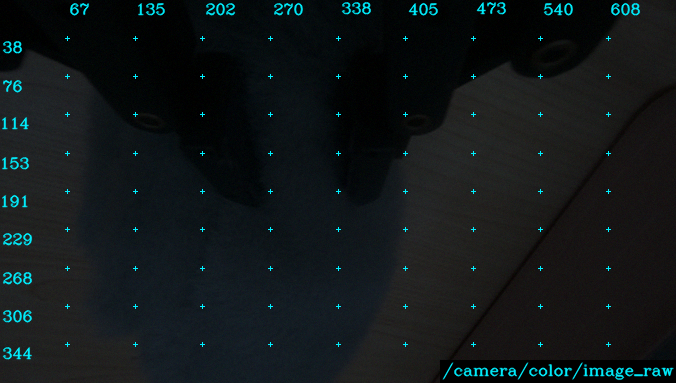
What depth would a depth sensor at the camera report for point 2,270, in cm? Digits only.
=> 15.3
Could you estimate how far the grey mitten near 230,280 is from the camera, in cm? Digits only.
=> 12.1
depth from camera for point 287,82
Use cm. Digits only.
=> 8.9
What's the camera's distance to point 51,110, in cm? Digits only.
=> 12.6
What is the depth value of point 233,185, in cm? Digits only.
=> 9.1
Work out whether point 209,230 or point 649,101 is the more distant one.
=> point 649,101
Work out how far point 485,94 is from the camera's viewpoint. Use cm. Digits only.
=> 15.0
